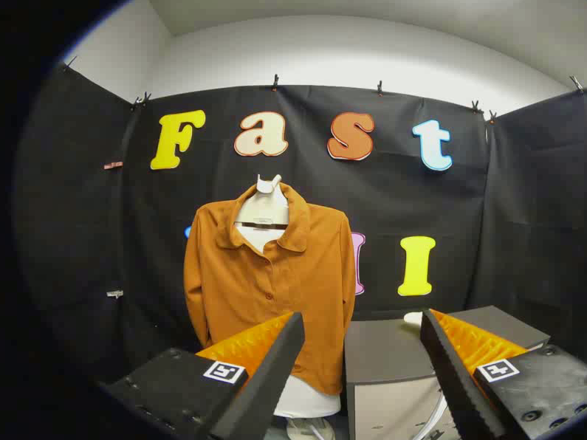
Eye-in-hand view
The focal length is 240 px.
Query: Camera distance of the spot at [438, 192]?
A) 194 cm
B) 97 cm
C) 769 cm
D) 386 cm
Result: B
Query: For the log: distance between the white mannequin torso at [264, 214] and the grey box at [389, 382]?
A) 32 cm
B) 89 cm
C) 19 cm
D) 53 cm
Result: D
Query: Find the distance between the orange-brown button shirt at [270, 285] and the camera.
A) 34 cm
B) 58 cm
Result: B
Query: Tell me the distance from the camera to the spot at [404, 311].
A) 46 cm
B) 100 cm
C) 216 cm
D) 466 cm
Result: B
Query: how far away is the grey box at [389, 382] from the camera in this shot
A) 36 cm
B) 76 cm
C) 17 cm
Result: A
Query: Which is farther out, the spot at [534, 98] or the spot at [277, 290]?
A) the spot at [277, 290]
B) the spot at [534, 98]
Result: B
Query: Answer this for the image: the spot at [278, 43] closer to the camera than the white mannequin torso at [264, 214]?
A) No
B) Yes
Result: A
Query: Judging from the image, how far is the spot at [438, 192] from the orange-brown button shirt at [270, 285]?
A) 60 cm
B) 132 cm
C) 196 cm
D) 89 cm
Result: D
